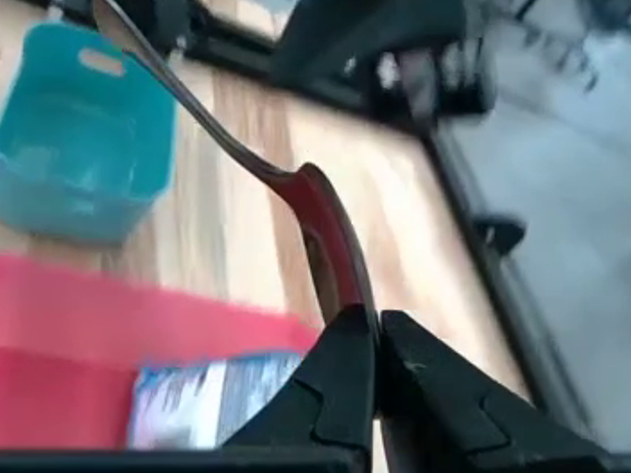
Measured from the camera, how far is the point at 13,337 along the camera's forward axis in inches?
12.03

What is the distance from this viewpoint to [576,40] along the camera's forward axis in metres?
4.639

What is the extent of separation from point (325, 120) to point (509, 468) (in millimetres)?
596

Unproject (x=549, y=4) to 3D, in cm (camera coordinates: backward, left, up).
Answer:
(-466.7, -189.3, 187.8)

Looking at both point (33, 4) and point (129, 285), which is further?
point (33, 4)

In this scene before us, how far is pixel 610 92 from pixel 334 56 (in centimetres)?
528.0

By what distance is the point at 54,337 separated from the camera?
1.017 feet

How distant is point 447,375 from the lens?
0.076 meters

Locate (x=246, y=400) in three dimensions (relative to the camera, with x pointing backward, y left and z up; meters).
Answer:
(-0.283, 0.033, -0.079)

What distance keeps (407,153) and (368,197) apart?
5.14 inches

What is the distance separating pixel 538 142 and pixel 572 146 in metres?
0.413

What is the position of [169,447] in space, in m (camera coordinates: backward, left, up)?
(-0.275, 0.069, -0.099)

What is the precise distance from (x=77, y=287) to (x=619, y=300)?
2.923 metres

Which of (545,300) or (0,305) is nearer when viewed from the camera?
(0,305)

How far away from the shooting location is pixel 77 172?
0.407 m

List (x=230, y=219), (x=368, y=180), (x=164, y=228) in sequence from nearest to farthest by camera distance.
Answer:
1. (x=164, y=228)
2. (x=230, y=219)
3. (x=368, y=180)

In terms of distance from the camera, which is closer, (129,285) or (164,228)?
(129,285)

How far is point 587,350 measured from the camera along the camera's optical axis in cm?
231.3

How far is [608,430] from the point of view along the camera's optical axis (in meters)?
2.040

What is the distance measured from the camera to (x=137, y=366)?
13.16 inches

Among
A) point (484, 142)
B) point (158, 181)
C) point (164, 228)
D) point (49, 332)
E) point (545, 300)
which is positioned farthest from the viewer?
point (484, 142)

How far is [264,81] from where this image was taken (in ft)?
1.994
